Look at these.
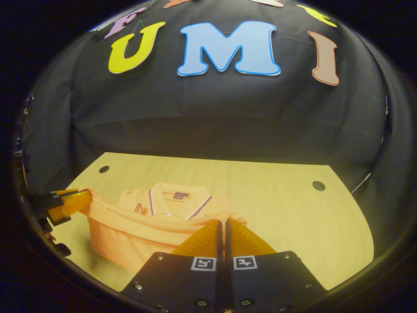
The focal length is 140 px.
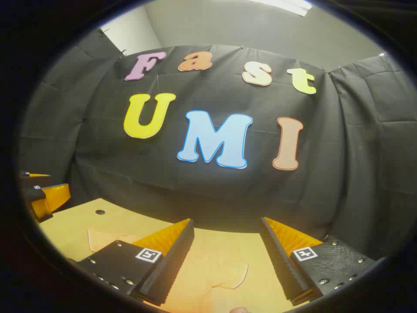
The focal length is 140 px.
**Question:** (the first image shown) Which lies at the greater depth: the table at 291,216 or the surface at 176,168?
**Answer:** The surface at 176,168.

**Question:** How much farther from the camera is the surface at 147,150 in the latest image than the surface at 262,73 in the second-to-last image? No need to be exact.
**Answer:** 31 cm.

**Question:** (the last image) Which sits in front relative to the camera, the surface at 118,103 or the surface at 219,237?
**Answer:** The surface at 219,237.

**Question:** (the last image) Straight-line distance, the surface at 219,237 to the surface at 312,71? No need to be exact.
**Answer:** About 134 cm.

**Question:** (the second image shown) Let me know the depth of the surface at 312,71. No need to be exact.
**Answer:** About 61 cm.

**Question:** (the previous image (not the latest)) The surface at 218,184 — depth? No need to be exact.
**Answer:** About 41 cm.

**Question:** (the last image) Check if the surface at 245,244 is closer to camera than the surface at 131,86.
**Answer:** Yep.

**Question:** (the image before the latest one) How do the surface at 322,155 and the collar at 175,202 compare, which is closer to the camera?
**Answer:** The collar at 175,202.

